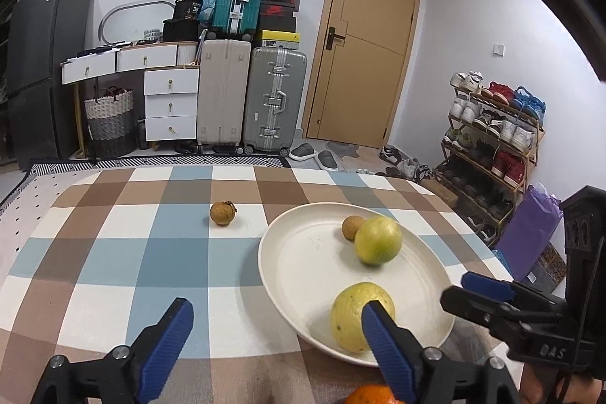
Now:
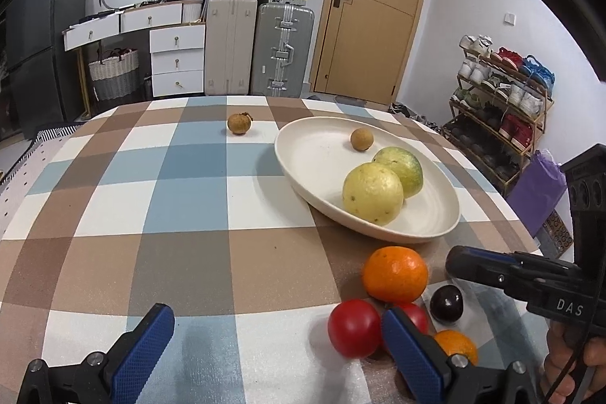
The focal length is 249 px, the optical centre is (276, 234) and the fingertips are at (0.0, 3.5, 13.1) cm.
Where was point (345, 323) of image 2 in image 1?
out of view
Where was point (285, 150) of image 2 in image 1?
[269, 257]
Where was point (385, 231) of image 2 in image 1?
[370, 366]
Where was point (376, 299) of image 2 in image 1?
out of view
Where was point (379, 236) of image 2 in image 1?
[364, 366]
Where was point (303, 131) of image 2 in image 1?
[291, 224]
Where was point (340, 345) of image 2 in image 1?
out of view
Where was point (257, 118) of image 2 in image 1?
[243, 202]
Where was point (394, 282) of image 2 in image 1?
out of view
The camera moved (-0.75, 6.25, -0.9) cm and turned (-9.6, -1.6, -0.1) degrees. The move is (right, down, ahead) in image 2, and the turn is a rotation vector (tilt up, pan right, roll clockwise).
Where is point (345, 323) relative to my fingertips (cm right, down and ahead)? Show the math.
In image 1: out of view, so can't triangulate
Depth ≈ 11.4 cm
Right of the camera ≈ 3.4 cm
Down from the camera ≈ 4.4 cm
Offset = (right, down, depth) − fingertips = (3.4, 4.4, 11.4) − (0.0, 3.5, 13.1) = (3.4, 0.9, -1.7) cm
Is that point where the fingertips would close? maybe
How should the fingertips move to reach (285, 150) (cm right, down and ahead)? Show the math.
In image 1: (269, 257)
Lens distortion: small
Without the rotation = (269, 257) rotated by (9.6, 1.6, 0.1) degrees = (276, 215)
Disparity in y = 215 − 150 = 65 px
Pixels from centre = 215 − 234 = -19 px
Depth = (focal length × move down − pixels from centre × move ahead) ÷ disparity = (249 × 6.25 − (-19) × (-0.9)) ÷ 65 = (1556.25 − 17.1) ÷ 65 = 1539.15 ÷ 65 = 23.7 cm
Right of the camera ≈ 0.8 cm
Down from the camera ≈ -8.3 cm
Offset = (right, down, depth) − fingertips = (0.8, -8.3, 23.7) − (0.0, 3.5, 13.1) = (0.8, -11.8, 10.6) cm
Is that point where the fingertips would close? no
